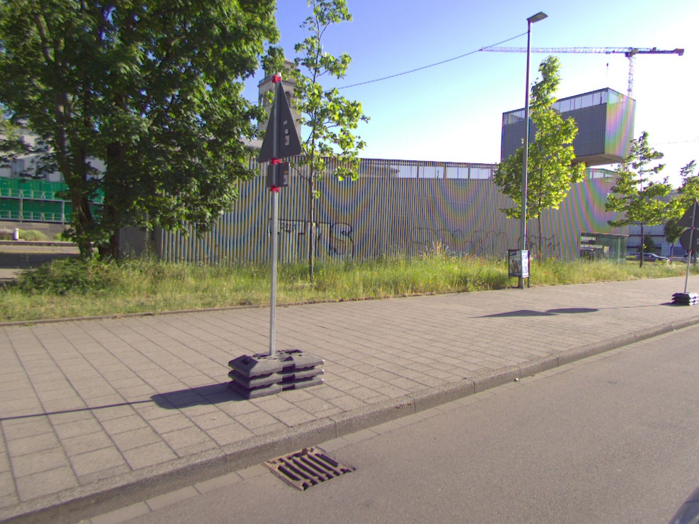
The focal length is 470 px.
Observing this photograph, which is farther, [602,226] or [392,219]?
[602,226]

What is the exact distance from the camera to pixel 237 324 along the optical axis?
7.48 m

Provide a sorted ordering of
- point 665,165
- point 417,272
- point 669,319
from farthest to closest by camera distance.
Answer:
1. point 665,165
2. point 417,272
3. point 669,319

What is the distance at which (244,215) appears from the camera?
748 inches

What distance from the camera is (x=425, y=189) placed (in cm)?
2488

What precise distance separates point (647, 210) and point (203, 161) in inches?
1040

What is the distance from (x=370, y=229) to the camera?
22.9 m

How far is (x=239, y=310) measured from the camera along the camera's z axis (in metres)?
8.95

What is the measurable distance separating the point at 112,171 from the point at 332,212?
462 inches

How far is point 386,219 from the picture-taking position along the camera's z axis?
23429 mm

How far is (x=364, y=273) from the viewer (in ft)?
45.8

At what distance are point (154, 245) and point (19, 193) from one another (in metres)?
58.9

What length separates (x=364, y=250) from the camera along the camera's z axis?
2264 cm

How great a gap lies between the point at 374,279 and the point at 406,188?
12746 millimetres

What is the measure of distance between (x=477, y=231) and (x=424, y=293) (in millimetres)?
15726

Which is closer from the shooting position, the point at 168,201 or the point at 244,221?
the point at 168,201

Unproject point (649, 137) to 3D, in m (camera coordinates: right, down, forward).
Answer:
(17.43, -6.98, 27.30)

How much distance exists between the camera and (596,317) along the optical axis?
9881 millimetres

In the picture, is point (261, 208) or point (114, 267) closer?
point (114, 267)

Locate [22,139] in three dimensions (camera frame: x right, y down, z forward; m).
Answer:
(-7.32, -2.64, 10.25)

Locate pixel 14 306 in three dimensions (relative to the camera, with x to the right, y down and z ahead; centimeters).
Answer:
(-555, 72, 765)

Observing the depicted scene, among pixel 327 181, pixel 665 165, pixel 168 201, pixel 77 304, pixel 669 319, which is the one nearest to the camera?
pixel 77 304

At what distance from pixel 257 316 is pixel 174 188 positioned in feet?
14.6
